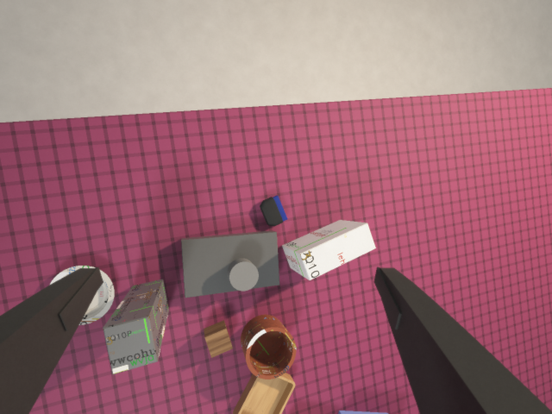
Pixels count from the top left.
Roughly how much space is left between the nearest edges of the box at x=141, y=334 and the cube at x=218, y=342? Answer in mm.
44

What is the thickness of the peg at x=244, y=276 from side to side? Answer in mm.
30

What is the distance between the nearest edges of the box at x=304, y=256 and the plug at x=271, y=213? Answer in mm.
26

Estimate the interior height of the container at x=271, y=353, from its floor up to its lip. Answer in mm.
34

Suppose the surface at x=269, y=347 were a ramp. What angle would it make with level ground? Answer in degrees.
0

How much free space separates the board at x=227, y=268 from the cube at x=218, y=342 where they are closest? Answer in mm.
37

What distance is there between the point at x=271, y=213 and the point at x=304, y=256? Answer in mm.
69

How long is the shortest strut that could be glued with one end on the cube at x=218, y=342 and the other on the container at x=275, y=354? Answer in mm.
12

